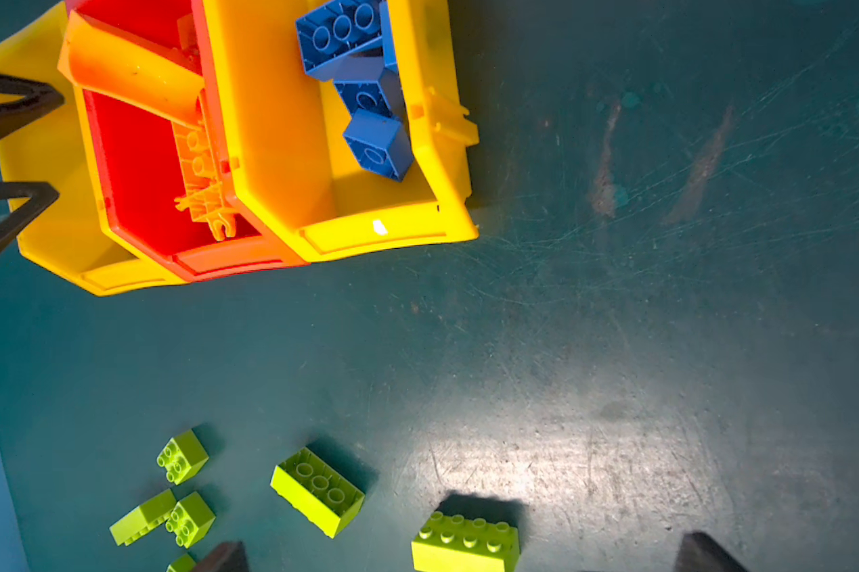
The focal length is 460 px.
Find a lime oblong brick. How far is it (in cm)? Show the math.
Pixel: (309, 483)
Opposite edges: (283, 461), (352, 520)
Apparent span = sqrt((352 - 283)^2 + (520 - 461)^2) = 91 px
Real span ≈ 6.9 cm
Depth = focal length * real span / apparent span = 460 * 6.9 / 91 = 34.9 cm
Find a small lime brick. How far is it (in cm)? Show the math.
Pixel: (146, 517)
Opposite edges: (114, 538), (174, 499)
Apparent span = sqrt((174 - 114)^2 + (538 - 499)^2) = 72 px
Real span ≈ 7.1 cm
Depth = focal length * real span / apparent span = 460 * 7.1 / 72 = 45.4 cm
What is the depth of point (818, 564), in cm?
23.2
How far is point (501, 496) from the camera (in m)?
0.302
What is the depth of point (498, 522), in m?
0.299
